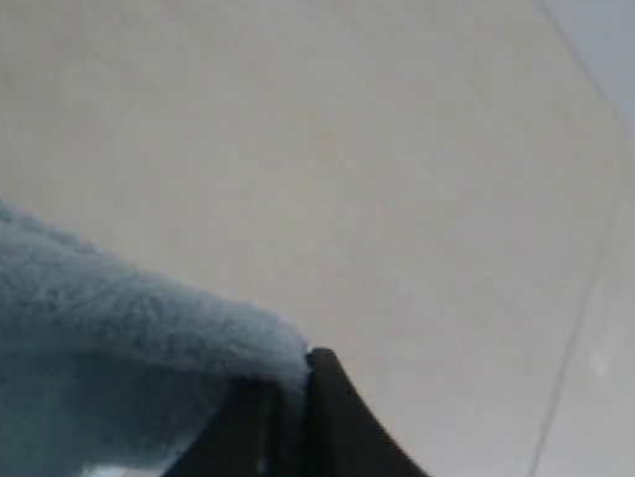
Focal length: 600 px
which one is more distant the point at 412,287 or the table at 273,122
point at 412,287
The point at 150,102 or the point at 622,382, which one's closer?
point at 150,102
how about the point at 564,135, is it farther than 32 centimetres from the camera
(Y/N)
Y
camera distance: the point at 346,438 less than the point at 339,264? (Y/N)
Y
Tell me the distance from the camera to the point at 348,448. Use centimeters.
8.2
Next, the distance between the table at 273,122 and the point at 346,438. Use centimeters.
27.5
